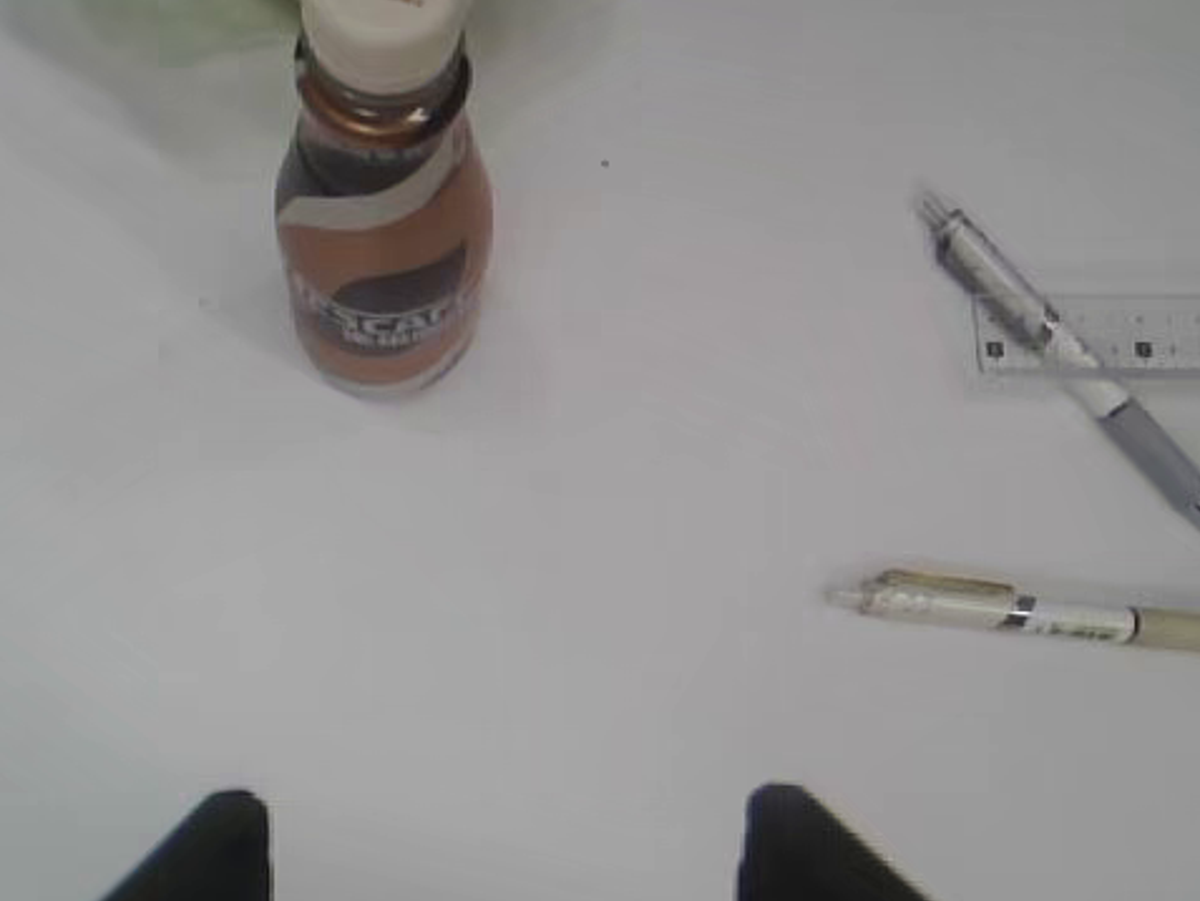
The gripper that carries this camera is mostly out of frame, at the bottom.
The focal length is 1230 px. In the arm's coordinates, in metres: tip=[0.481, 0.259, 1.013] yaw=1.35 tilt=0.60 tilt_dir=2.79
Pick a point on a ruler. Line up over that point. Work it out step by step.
Ruler: pixel (1143, 338)
Spot straight below the gripper: (420, 847)
Offset right in the image: about 0.234 m
Offset up in the image: about 0.165 m
Image right, in the arm's axes = (cos(yaw), sin(yaw)) = (cos(1.35), sin(1.35)) = (0.219, 0.976)
Image up, in the arm's axes = (-sin(yaw), cos(yaw)) = (-0.976, 0.219)
Move = offset right * image right + offset up * image up = 0.234 * (0.219, 0.976) + 0.165 * (-0.976, 0.219) = (-0.110, 0.265) m
New position = tip + move = (0.481, 0.259) + (-0.110, 0.265) = (0.371, 0.524) m
Length of the move = sqrt((-0.110)^2 + 0.265^2) = 0.287 m
Already lined up (within 0.02 m)? 0.287 >= 0.02, so no
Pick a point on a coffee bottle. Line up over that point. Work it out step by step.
Coffee bottle: pixel (383, 202)
Spot straight below the gripper: (420, 847)
Offset right in the image: about -0.015 m
Offset up in the image: about 0.145 m
Image right, in the arm's axes = (cos(yaw), sin(yaw)) = (cos(1.35), sin(1.35)) = (0.219, 0.976)
Image up, in the arm's axes = (-sin(yaw), cos(yaw)) = (-0.976, 0.219)
Move = offset right * image right + offset up * image up = -0.015 * (0.219, 0.976) + 0.145 * (-0.976, 0.219) = (-0.145, 0.017) m
New position = tip + move = (0.481, 0.259) + (-0.145, 0.017) = (0.336, 0.276) m
Length of the move = sqrt((-0.145)^2 + 0.017^2) = 0.146 m
Already lined up (within 0.02 m)? 0.146 >= 0.02, so no
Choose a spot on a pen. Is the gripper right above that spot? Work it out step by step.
Pen: pixel (964, 250)
Spot straight below the gripper: (420, 847)
Offset right in the image: about 0.177 m
Offset up in the image: about 0.194 m
Image right, in the arm's axes = (cos(yaw), sin(yaw)) = (cos(1.35), sin(1.35)) = (0.219, 0.976)
Image up, in the arm's axes = (-sin(yaw), cos(yaw)) = (-0.976, 0.219)
Move = offset right * image right + offset up * image up = 0.177 * (0.219, 0.976) + 0.194 * (-0.976, 0.219) = (-0.151, 0.215) m
New position = tip + move = (0.481, 0.259) + (-0.151, 0.215) = (0.330, 0.474) m
Length of the move = sqrt((-0.151)^2 + 0.215^2) = 0.263 m
Lined up (within 0.02 m)? 0.263 >= 0.02, so no
